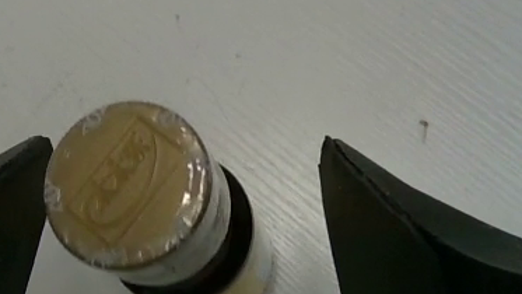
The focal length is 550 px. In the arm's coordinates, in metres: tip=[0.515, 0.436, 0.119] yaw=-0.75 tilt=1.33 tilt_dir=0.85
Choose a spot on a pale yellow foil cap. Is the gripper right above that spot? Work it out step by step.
Pale yellow foil cap: pixel (133, 192)
Where the gripper would land: (219, 222)
Gap right in the image ≈ 0.001 m
Gap up in the image ≈ -0.026 m, after correcting for the viewing angle (in raw pixels, the point is above the landing spot)
Image right, in the arm's axes = (cos(yaw), sin(yaw)) = (cos(-0.75), sin(-0.75)) = (0.732, -0.682)
Image up, in the arm's axes = (-sin(yaw), cos(yaw)) = (0.682, 0.732)
Move = gap right × image right + gap up × image up = 0.001 × (0.732, -0.682) + (-0.026) × (0.682, 0.732) = (-0.017, -0.020) m
Goal = tip + move = (0.515, 0.436) + (-0.017, -0.020) = (0.498, 0.416) m
Length of the move = √((-0.017)² + (-0.020)²) = 0.026 m
Lined up (within 0.02 m)? 0.026 ≥ 0.02, so no
